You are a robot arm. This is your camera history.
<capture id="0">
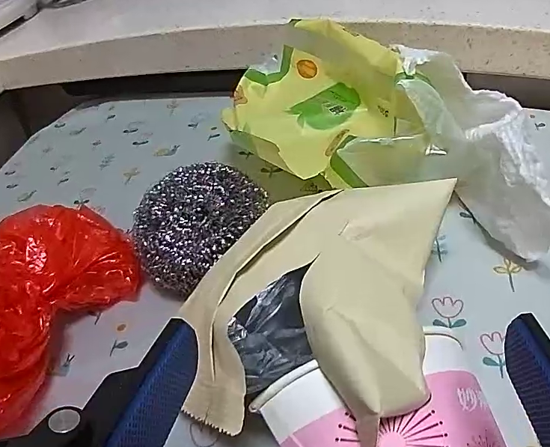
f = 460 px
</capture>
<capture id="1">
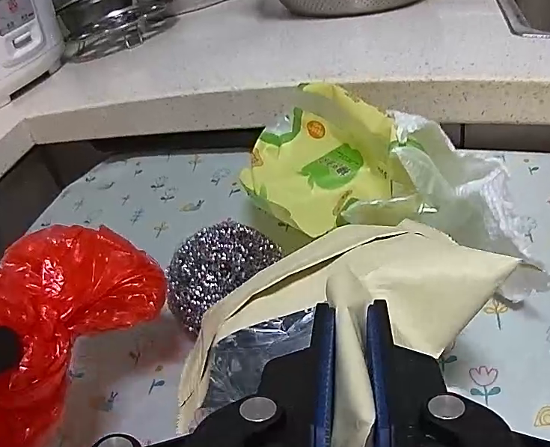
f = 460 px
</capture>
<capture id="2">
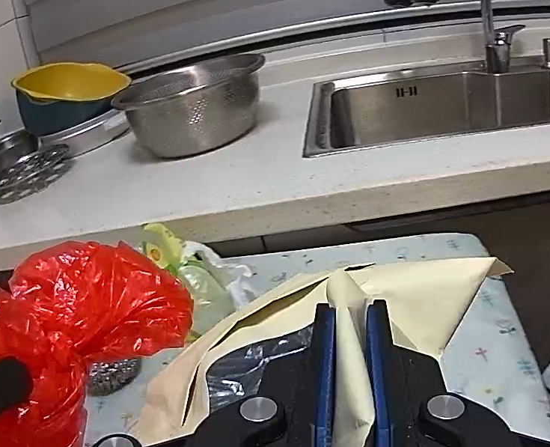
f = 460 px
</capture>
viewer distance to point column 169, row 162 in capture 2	29.1 inches
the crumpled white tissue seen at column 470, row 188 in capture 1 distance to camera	9.5 inches
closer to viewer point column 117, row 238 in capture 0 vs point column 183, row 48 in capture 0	point column 117, row 238 in capture 0
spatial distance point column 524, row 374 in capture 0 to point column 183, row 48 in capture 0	14.5 inches
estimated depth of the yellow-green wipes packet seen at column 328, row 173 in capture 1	12.4 inches
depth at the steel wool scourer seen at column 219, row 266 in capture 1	11.0 inches
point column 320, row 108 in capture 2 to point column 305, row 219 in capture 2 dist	13.7 inches
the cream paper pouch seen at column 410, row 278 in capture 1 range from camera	5.5 inches
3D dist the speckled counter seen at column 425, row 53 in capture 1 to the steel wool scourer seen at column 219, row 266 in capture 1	10.6 inches
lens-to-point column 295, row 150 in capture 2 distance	25.7 inches
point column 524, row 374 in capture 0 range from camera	3.8 inches
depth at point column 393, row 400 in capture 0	5.0 inches
